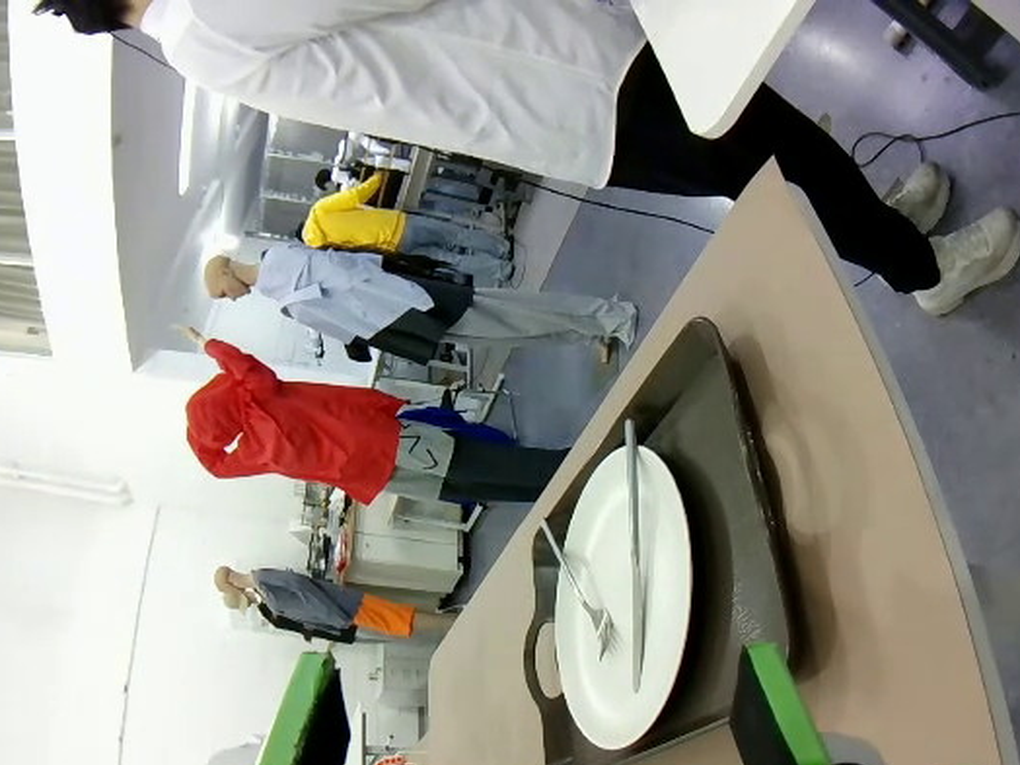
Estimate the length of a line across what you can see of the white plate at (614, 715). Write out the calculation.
True size ≈ 25.5 cm
Edge pixels: (622, 448), (622, 746)
Apparent size = 746 - 448 = 298 px
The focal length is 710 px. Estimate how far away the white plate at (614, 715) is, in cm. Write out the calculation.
Depth = focal length × true size / apparent size = 710 × 25.5 / 298 = 60.8 cm
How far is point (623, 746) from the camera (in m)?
0.525
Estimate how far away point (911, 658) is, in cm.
31.5
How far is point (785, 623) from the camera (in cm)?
38.1
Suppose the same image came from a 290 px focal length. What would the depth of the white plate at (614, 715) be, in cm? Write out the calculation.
Depth = focal length × true size / apparent size = 290 × 25.5 / 298 = 24.8 cm
